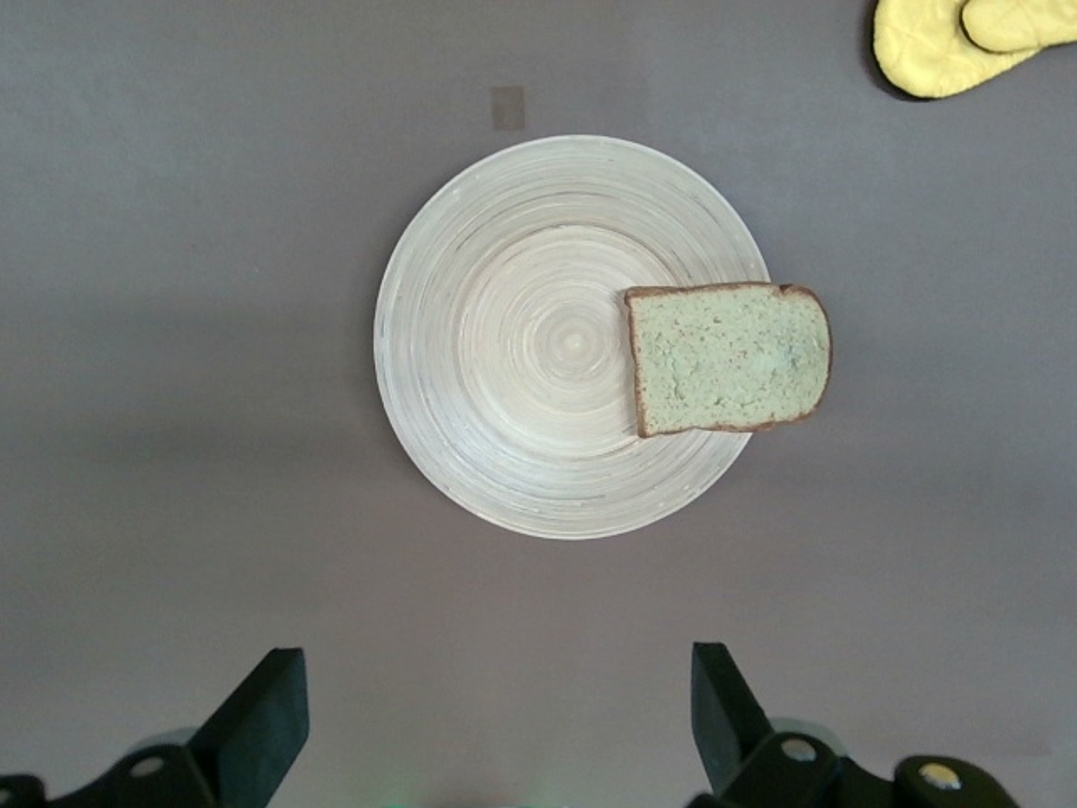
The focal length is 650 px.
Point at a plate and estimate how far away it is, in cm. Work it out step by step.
Location: (502, 357)
Endpoints: (541, 536), (592, 137)
Size in the image = sqrt((592 - 541)^2 + (536 - 137)^2) = 402 px
Actual size ≈ 30.3 cm
Distance from the camera = focal length * actual size / size in the image = 650 * 30.3 / 402 = 49.0 cm
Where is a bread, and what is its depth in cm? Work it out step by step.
Location: (731, 357)
Endpoints: (635, 362), (830, 352)
Size in the image = sqrt((830 - 635)^2 + (362 - 352)^2) = 195 px
Actual size ≈ 13.9 cm
Distance from the camera = focal length * actual size / size in the image = 650 * 13.9 / 195 = 46.3 cm
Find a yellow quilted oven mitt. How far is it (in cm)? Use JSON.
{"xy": [1003, 26], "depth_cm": 44.9}
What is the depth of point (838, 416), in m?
0.56
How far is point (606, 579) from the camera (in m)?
0.59
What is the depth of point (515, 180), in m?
0.46
